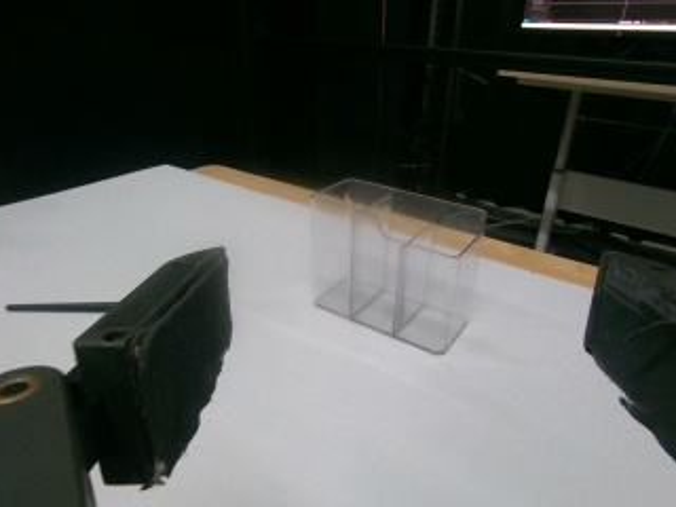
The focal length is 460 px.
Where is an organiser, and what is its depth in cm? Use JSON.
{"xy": [396, 263], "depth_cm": 33.8}
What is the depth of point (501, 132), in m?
2.106
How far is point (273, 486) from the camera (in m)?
0.250
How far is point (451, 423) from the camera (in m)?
0.294
